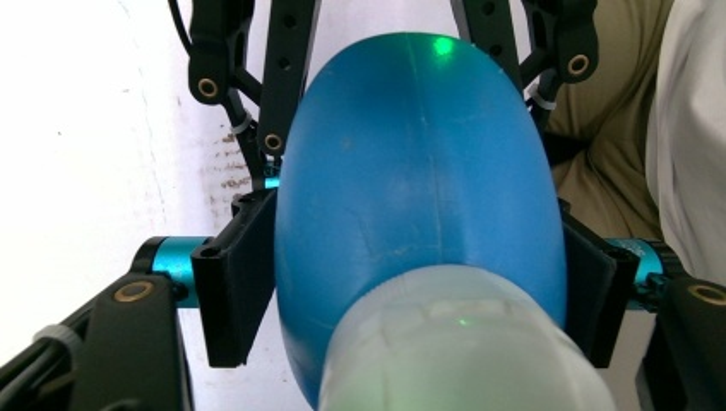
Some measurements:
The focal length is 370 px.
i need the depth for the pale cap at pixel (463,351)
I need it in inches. 2 in
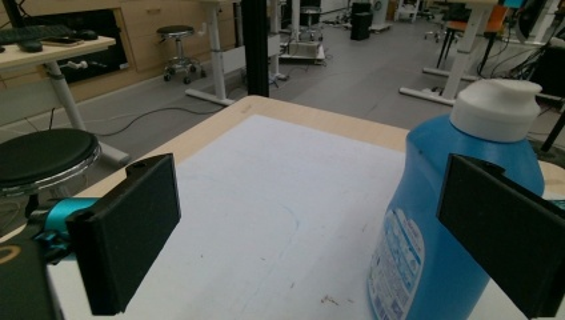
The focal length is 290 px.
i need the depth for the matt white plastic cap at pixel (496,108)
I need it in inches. 5 in
